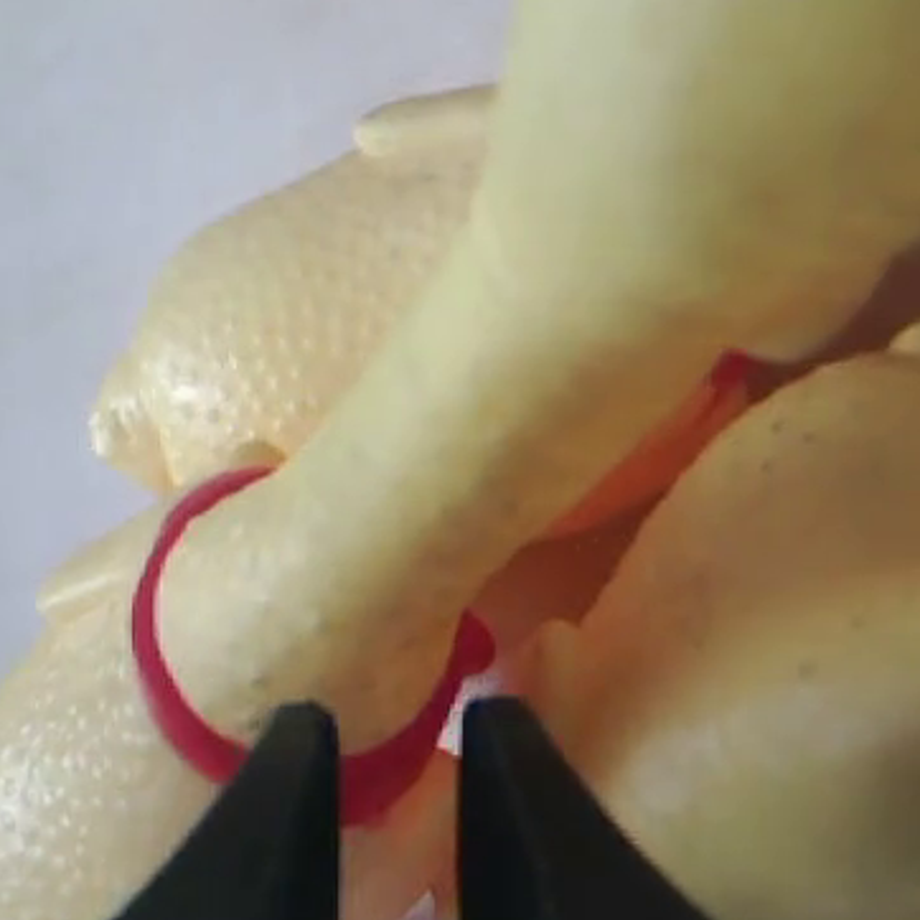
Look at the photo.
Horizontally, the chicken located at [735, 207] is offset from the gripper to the right.
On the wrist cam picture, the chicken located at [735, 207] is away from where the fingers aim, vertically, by 2 inches up.
